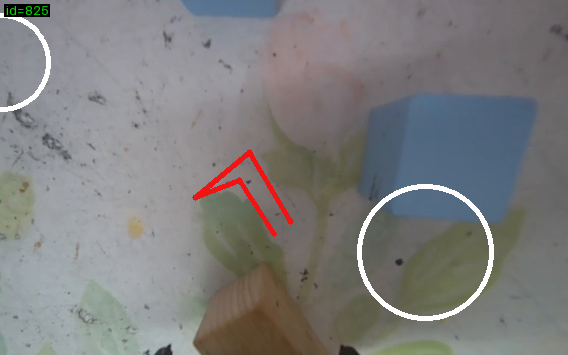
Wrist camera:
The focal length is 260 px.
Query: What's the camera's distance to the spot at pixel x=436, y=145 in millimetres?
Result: 74 mm
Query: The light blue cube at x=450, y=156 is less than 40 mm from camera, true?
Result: No
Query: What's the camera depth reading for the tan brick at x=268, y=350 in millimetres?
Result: 78 mm
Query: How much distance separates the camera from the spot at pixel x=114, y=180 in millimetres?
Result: 101 mm
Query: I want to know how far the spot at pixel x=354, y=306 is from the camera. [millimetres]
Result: 109 mm
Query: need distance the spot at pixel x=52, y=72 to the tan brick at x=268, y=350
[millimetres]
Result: 123 mm
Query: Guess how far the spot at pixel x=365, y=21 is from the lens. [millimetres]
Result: 97 mm
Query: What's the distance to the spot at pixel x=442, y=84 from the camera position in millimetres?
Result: 100 mm
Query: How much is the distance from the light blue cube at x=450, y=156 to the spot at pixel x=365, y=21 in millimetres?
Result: 51 mm
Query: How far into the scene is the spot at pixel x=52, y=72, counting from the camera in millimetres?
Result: 96 mm
